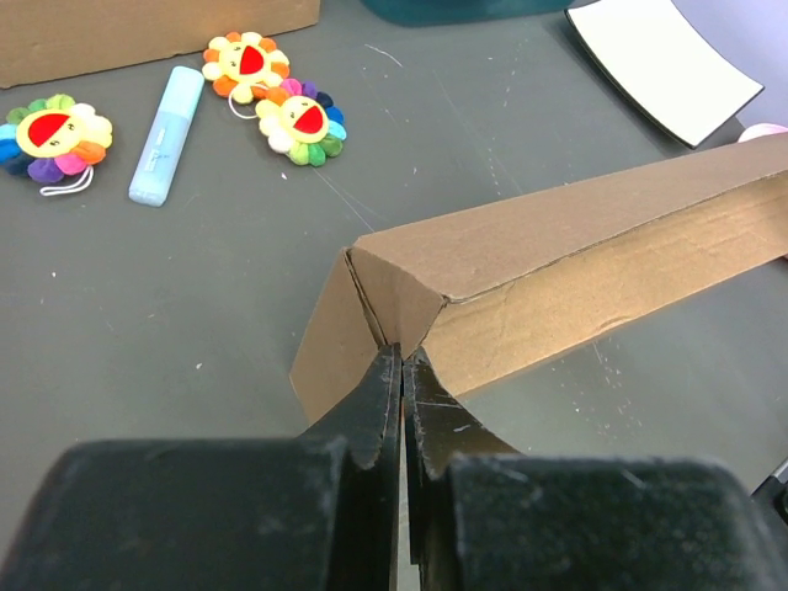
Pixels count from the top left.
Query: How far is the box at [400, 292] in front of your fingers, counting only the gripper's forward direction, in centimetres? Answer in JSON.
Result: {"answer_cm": 1.3}
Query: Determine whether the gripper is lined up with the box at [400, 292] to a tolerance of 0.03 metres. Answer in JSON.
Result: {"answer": true}
